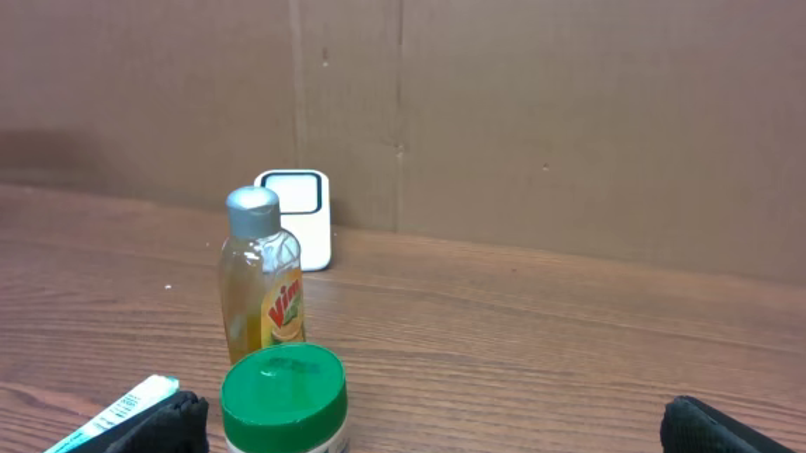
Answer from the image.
[request] how much further forward from the gripper tips to the ribbed green screw lid
(in mm) Answer in JSON.
[reply] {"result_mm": 122}
[request] Is the target, the ribbed green screw lid, left or right of where the fingers are? Answer in JSON.
[reply] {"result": "left"}
